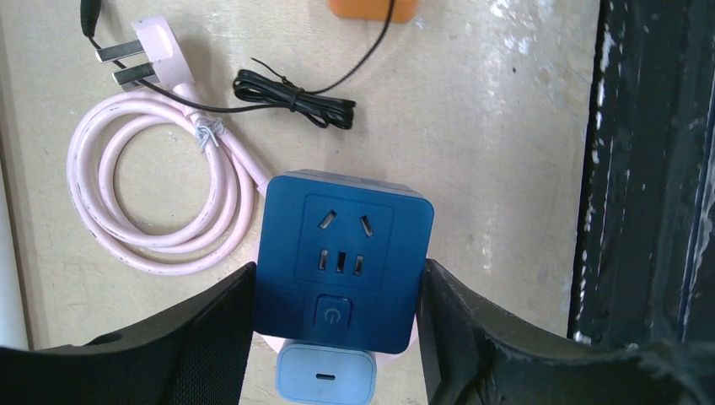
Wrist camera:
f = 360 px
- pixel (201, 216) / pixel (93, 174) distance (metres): 0.072
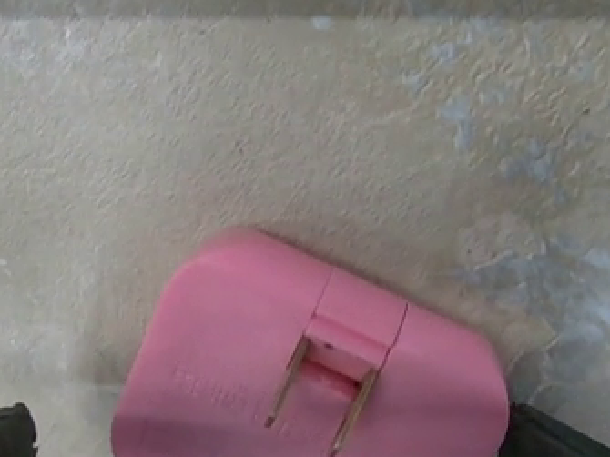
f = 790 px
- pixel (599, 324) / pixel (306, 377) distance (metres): 0.055
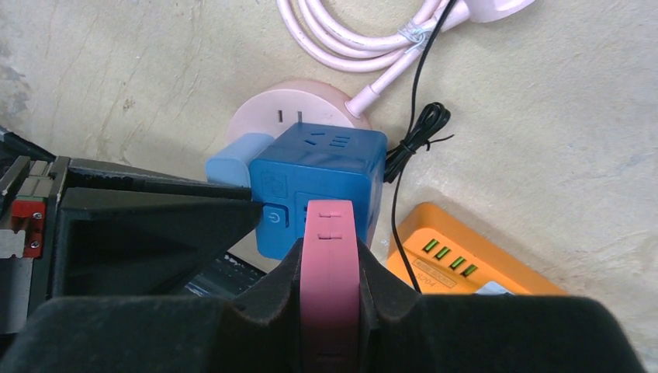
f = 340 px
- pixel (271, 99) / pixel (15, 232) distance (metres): 0.137
